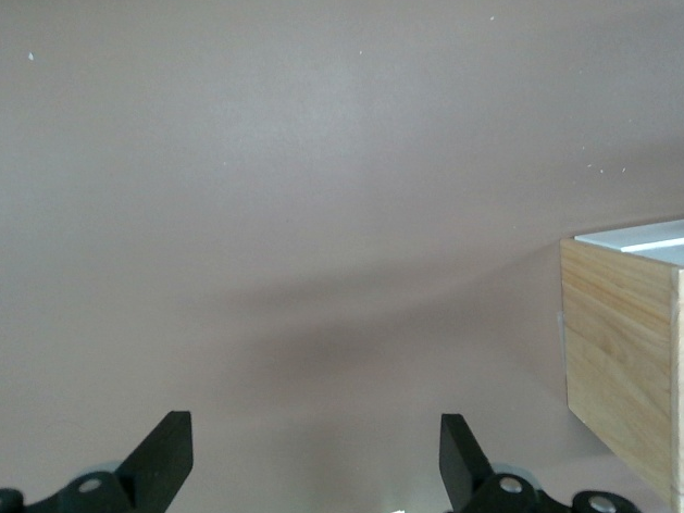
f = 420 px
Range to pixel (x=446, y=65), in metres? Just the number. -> 0.519
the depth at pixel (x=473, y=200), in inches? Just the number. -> 21.6
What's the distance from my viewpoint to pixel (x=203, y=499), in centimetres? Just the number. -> 62.1
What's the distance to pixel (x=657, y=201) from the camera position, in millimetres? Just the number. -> 556
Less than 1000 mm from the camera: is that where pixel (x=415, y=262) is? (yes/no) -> Yes.
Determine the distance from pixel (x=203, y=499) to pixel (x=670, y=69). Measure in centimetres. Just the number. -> 86.5
